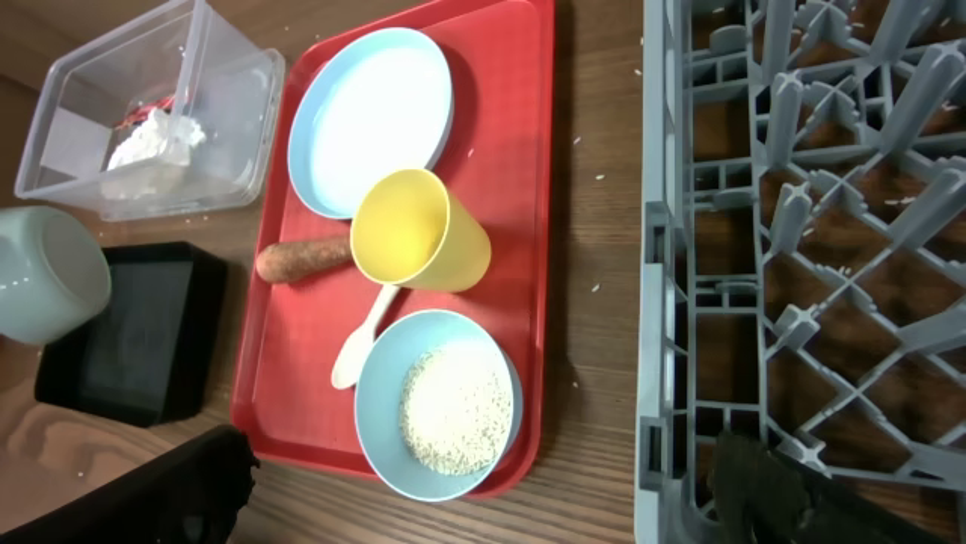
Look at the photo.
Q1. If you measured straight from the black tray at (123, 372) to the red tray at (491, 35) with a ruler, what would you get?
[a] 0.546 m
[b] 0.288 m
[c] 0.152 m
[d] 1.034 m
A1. [a] 0.546 m

